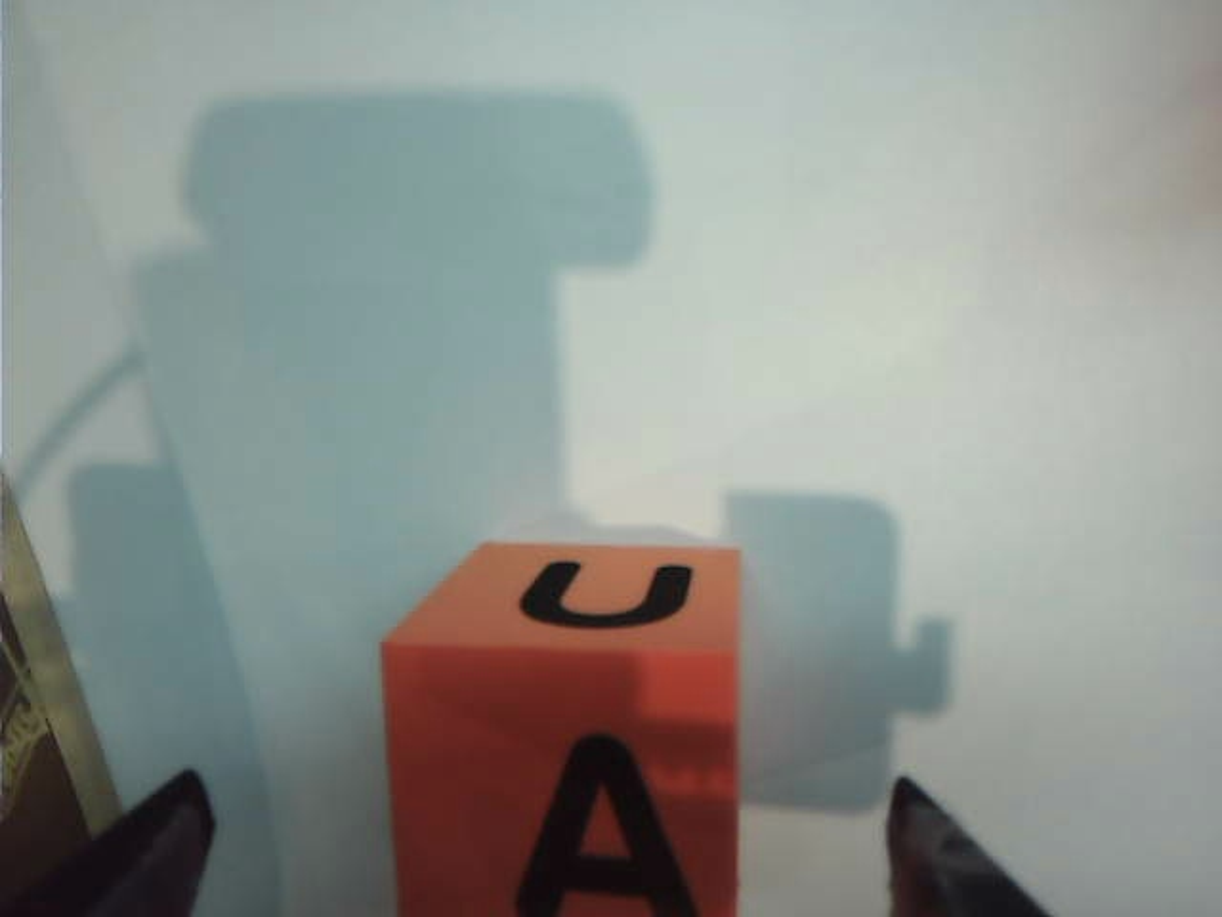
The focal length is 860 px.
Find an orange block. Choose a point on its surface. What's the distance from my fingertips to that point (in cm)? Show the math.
Where the fingertips would meet: at (542, 808), depth: about 9.5 cm
Orange block: at (564, 734), depth: about 12.4 cm
Forward = object depth - fingertip depth = 12.4 - 9.5 = 2.9 cm
Right of the fingertips: about 0.0 cm
Down from the fingertips: about 0.1 cm
Straight-line distance = sqrt(forward^2 + right^2 + down^2) = sqrt(2.9^2 + 0.0^2 + 0.1^2) = 2.9 cm
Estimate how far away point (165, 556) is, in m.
0.185
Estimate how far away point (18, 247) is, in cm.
17.7
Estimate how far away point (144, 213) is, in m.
0.171
